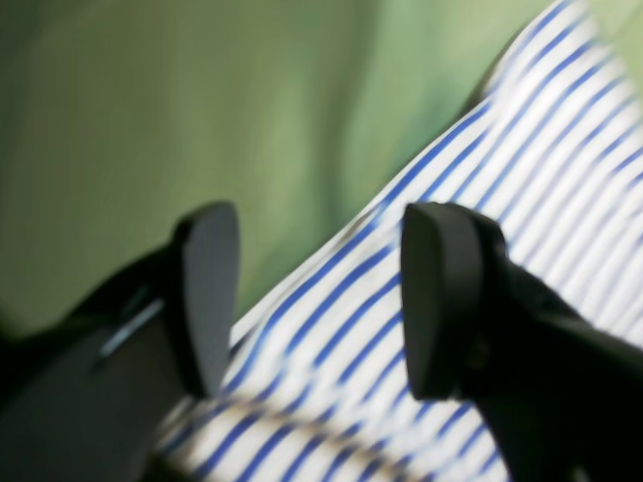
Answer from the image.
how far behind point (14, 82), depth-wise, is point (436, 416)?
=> 5.1 cm.
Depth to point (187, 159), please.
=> 25.4 cm.
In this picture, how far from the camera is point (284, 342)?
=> 25.4 cm.
